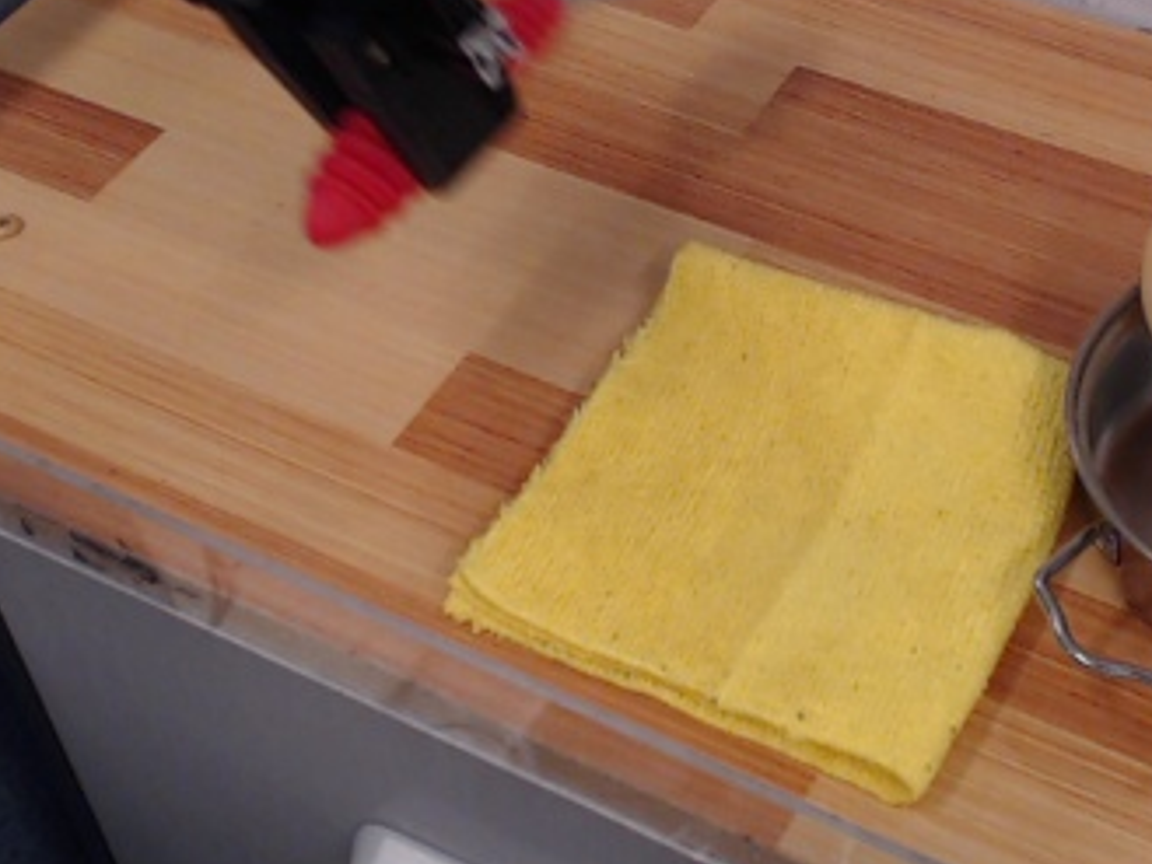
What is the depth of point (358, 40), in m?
0.397
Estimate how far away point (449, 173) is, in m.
0.430
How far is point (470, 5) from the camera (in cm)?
38.9
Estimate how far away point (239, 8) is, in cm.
42.8
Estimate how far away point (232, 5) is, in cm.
42.7
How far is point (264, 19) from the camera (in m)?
0.433
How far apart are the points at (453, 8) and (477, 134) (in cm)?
5.3
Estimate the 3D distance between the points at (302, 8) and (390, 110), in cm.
4.1
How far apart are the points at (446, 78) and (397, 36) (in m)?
0.024
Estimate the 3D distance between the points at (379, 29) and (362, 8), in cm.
0.6
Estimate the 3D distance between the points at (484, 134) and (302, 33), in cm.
4.4
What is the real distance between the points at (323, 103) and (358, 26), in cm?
5.7
